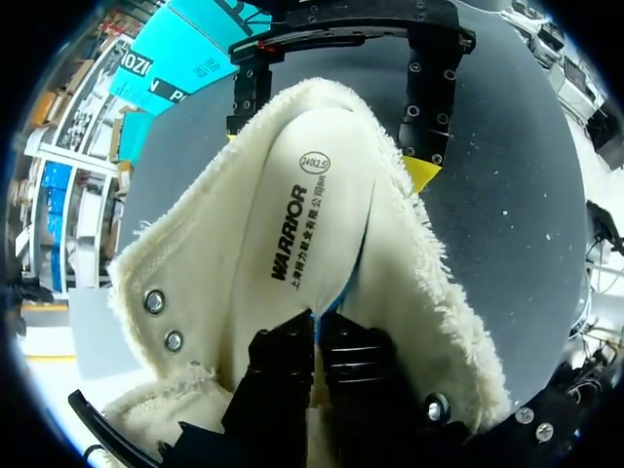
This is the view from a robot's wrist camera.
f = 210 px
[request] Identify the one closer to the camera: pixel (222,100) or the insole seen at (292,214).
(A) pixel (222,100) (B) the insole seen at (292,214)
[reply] B
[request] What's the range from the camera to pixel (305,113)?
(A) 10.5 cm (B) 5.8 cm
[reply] A
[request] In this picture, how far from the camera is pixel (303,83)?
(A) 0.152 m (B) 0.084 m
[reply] B
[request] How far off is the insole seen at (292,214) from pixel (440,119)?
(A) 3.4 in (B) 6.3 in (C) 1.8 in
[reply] A
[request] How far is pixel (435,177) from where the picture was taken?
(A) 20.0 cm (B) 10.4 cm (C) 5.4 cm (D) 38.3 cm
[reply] B
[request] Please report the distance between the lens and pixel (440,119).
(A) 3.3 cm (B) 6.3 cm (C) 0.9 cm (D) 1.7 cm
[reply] B
